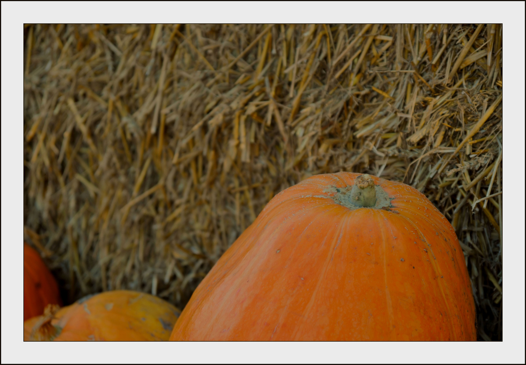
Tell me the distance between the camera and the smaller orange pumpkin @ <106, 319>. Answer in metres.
0.660

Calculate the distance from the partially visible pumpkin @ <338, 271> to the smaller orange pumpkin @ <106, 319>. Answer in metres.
0.334

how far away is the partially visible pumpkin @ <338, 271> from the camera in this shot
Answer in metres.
0.481

